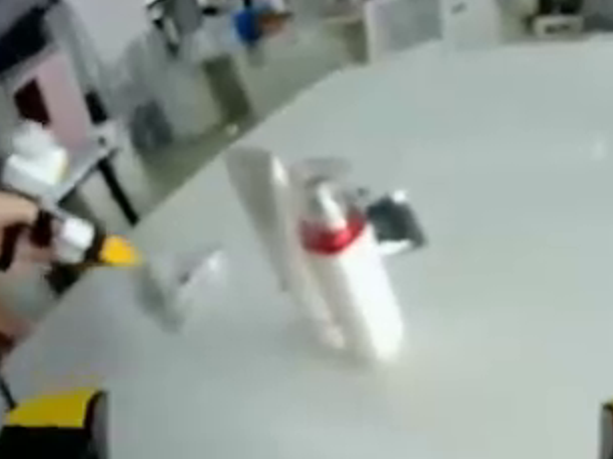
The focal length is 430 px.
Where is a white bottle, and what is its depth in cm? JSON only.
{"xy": [345, 261], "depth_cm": 26.6}
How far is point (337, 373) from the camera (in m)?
0.33
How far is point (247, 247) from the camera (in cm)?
52.9
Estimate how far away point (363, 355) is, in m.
0.33
